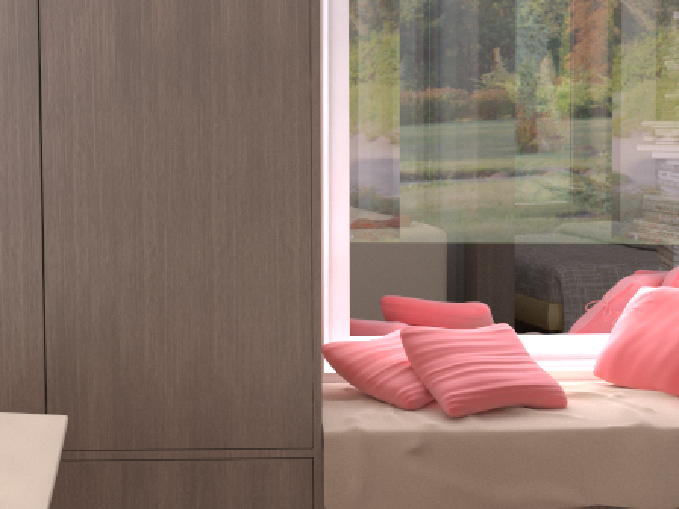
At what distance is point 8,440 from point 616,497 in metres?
1.64

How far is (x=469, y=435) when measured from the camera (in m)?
3.46

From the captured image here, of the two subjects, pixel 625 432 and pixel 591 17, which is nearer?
pixel 625 432

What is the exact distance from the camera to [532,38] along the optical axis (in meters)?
4.10

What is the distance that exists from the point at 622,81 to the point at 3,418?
7.58 ft

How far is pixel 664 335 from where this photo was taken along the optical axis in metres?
3.88

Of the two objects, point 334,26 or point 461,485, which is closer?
point 461,485

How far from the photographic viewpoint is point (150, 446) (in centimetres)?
344

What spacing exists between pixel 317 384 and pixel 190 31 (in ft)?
3.12

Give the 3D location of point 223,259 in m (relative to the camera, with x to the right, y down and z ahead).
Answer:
(-0.29, 0.01, 3.40)

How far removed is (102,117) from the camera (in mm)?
3344

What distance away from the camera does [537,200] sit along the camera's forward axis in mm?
4152

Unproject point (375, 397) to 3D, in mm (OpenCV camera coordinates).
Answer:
(98, 396, 3755)

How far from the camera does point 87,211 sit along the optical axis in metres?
3.37

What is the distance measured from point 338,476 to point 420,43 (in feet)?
4.55

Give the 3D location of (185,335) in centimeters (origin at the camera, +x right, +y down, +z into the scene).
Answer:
(-39, 21, 341)

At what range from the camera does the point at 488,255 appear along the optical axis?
13.7 feet

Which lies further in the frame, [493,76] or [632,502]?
[493,76]

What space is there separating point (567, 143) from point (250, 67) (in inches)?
48.0

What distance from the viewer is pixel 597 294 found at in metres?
4.19

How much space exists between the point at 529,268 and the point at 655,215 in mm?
419
